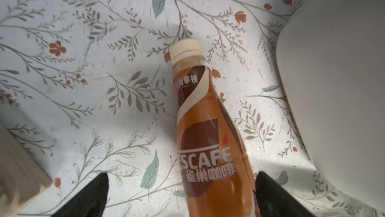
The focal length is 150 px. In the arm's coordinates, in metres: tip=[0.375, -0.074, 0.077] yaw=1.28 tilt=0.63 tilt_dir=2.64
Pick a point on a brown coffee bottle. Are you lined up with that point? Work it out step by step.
Brown coffee bottle: at (208, 128)
Going straight down, the gripper lands at: (170, 157)
Offset right in the picture: about 0.026 m
Offset up in the picture: about 0.030 m
Picture right, in the arm's axes = (cos(yaw), sin(yaw)) = (cos(1.28), sin(1.28)) = (0.287, 0.958)
Picture up, in the arm's axes = (-sin(yaw), cos(yaw)) = (-0.958, 0.287)
Move = offset right * picture right + offset up * picture up = 0.026 * (0.287, 0.958) + 0.030 * (-0.958, 0.287) = (-0.021, 0.034) m
Goal = tip + move = (0.375, -0.074) + (-0.021, 0.034) = (0.354, -0.040) m
Length of the move = sqrt((-0.021)^2 + 0.034^2) = 0.040 m
Lined up (within 0.02 m)? 0.040 >= 0.02, so no
